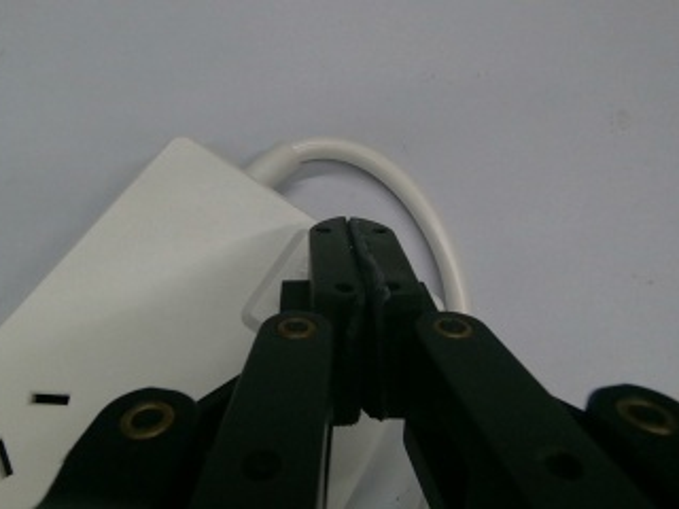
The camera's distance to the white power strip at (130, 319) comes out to 10.3 centimetres.
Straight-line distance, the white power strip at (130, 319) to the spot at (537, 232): 12.9 centimetres.
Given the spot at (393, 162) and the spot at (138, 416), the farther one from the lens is the spot at (393, 162).
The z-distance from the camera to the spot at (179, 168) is 11.8 centimetres.
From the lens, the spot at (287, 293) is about 9.6 centimetres away.
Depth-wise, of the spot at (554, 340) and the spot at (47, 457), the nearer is the spot at (47, 457).
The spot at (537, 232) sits 15.8 centimetres from the camera.
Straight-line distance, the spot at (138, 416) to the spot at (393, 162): 11.4 centimetres.
